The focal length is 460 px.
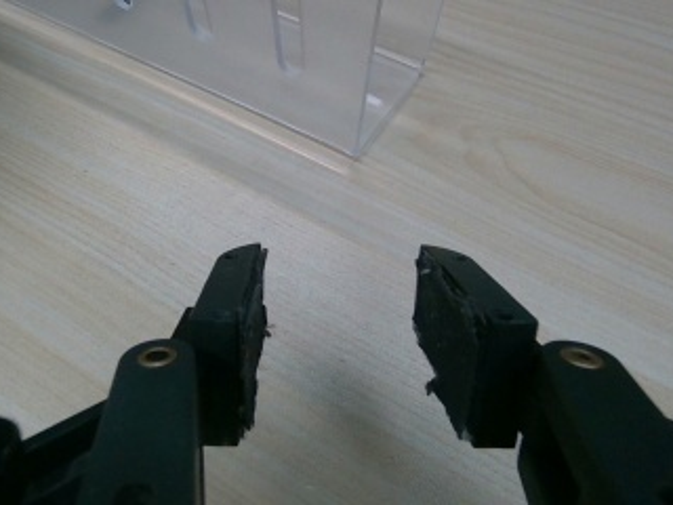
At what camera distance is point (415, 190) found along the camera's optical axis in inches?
6.69

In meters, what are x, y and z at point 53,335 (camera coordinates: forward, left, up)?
(0.130, 0.085, -0.025)

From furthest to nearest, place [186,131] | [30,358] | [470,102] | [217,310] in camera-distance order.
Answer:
[470,102] > [186,131] > [30,358] > [217,310]

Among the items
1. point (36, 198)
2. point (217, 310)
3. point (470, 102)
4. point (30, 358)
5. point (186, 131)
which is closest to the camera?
point (217, 310)

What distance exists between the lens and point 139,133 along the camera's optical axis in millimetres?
174

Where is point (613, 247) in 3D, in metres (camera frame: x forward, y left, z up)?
(0.164, -0.094, 0.002)

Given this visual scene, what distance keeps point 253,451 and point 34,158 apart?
0.14 metres

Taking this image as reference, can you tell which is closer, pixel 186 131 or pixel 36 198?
pixel 36 198

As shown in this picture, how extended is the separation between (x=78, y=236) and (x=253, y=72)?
0.09 m

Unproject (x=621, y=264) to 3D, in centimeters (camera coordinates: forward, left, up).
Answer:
(16.0, -9.5, -0.4)

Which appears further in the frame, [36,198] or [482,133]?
[482,133]

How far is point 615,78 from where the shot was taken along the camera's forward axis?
0.21 metres

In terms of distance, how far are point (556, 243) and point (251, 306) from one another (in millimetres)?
122

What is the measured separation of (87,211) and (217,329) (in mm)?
111

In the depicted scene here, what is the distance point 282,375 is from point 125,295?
5.6 centimetres

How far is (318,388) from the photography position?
0.13 m

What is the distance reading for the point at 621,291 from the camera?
15.5 cm

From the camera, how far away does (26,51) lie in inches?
7.68

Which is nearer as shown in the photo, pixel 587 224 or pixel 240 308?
pixel 240 308

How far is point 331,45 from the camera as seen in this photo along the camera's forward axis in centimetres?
13.8

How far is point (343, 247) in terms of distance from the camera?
155 mm

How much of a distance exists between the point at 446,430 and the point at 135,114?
0.16 meters

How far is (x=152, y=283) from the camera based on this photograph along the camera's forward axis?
14.2 centimetres
